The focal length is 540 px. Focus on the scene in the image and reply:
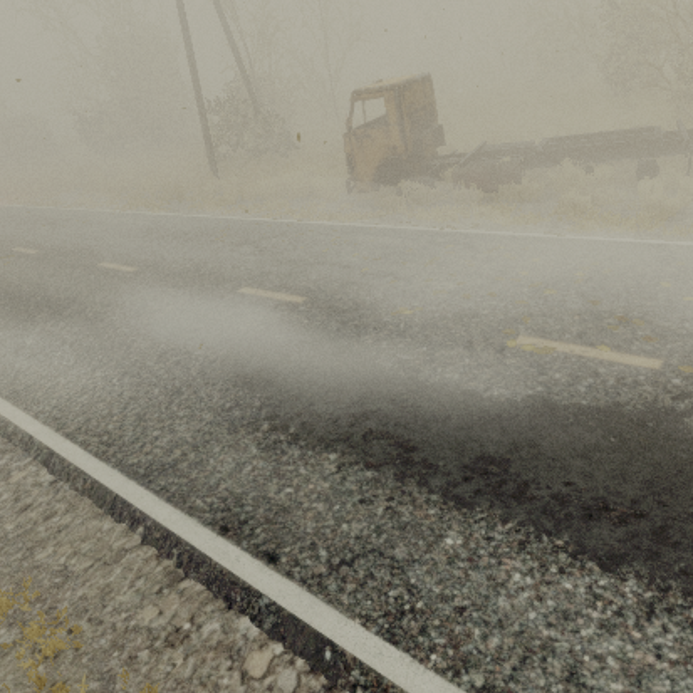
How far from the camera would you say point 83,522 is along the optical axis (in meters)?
5.15

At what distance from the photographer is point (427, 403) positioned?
5173 mm

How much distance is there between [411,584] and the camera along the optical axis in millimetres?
3501

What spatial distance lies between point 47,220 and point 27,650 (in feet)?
59.3

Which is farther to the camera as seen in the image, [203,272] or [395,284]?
[203,272]

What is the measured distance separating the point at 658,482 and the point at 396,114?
1061cm

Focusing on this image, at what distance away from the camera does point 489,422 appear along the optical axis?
4.71 metres

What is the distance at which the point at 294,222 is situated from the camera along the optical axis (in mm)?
12993

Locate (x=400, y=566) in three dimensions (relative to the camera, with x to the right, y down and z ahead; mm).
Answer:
(384, 1545, 3651)

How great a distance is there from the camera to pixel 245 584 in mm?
3911

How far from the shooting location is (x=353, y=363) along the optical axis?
6.19m

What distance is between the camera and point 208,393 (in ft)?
20.9

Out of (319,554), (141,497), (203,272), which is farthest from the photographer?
(203,272)

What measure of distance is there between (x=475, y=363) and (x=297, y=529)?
258 cm

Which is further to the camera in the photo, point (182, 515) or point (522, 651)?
point (182, 515)

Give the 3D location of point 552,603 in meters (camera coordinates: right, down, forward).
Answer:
(1.28, 1.59, 3.11)

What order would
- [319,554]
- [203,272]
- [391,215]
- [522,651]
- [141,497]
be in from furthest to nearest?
[391,215] → [203,272] → [141,497] → [319,554] → [522,651]

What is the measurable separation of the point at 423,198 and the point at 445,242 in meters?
3.65

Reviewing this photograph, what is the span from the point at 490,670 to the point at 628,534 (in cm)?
131

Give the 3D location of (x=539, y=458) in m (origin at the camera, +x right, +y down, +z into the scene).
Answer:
(1.57, 0.92, 4.16)

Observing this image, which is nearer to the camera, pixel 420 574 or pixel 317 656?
pixel 317 656

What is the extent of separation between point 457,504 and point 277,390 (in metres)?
2.72

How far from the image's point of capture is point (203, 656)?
3.61 m
